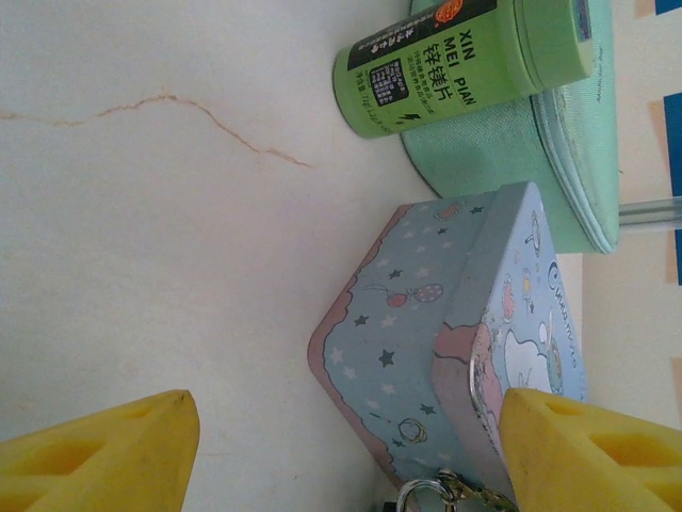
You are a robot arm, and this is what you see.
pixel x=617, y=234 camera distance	13.2 inches
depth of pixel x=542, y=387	7.7 inches
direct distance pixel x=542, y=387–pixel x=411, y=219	4.1 inches
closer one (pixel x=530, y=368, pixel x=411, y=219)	pixel x=530, y=368
